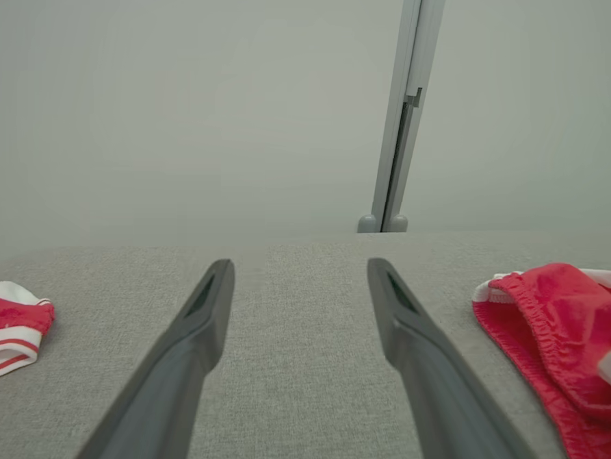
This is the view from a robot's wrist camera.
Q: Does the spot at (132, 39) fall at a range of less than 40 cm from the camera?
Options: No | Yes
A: No
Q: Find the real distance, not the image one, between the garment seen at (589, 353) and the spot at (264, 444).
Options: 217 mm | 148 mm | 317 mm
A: 217 mm
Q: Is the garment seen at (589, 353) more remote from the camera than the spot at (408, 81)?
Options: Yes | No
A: No
